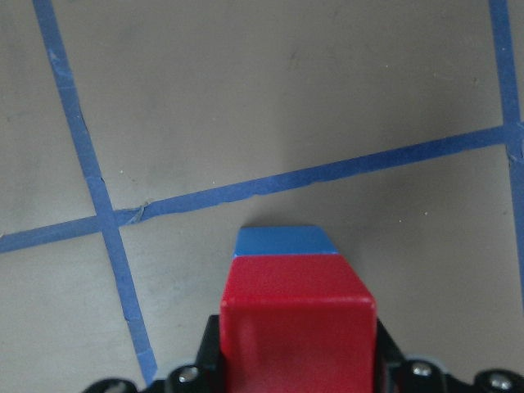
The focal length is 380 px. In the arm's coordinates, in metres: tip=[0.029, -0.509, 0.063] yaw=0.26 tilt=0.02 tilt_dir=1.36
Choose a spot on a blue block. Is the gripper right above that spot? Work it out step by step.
Blue block: at (284, 241)
Spot straight below the gripper: (291, 333)
Offset right in the image ≈ 0.000 m
Offset up in the image ≈ 0.032 m
Image right, in the arm's axes = (cos(yaw), sin(yaw)) = (cos(0.26), sin(0.26)) = (0.966, 0.257)
Image up, in the arm's axes = (-sin(yaw), cos(yaw)) = (-0.257, 0.966)
Move = offset right × image right + offset up × image up = 0.000 × (0.966, 0.257) + 0.032 × (-0.257, 0.966) = (-0.008, 0.031) m
Target = tip + move = (0.029, -0.509) + (-0.008, 0.031) = (0.021, -0.478) m
Distance to move = √((-0.008)² + 0.031²) = 0.032 m
Lined up (within 0.02 m)? 0.032 ≥ 0.02, so no
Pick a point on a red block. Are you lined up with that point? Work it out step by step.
Red block: at (299, 328)
Spot straight below the gripper: (291, 333)
Offset right in the image ≈ 0.001 m
Offset up in the image ≈ 0.017 m
Image right, in the arm's axes = (cos(yaw), sin(yaw)) = (cos(0.26), sin(0.26)) = (0.966, 0.257)
Image up, in the arm's axes = (-sin(yaw), cos(yaw)) = (-0.257, 0.966)
Move = offset right × image right + offset up × image up = 0.001 × (0.966, 0.257) + 0.017 × (-0.257, 0.966) = (-0.003, 0.017) m
Target = tip + move = (0.029, -0.509) + (-0.003, 0.017) = (0.026, -0.492) m
Distance to move = √((-0.003)² + 0.017²) = 0.017 m
Lined up (within 0.02 m)? 0.017 < 0.02, so yes
